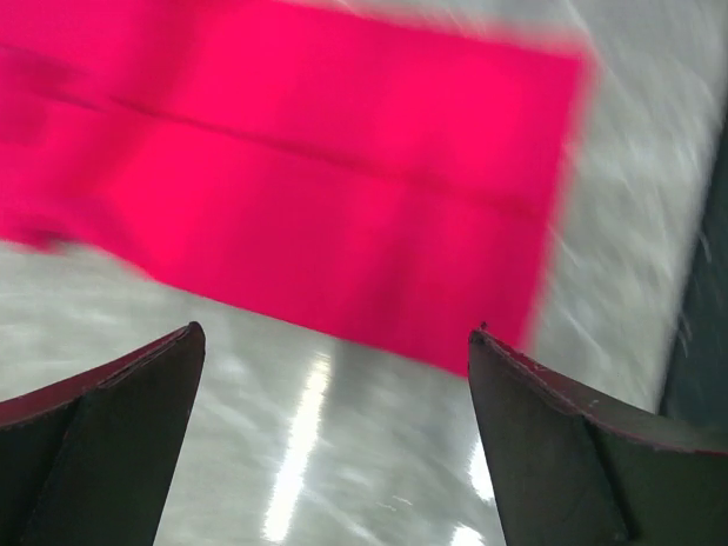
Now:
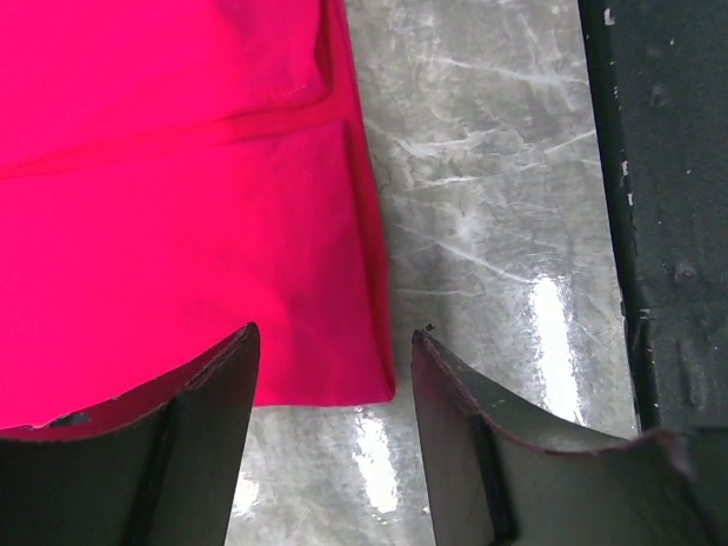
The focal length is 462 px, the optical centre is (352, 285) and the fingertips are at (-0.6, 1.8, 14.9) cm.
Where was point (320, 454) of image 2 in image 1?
[444, 409]
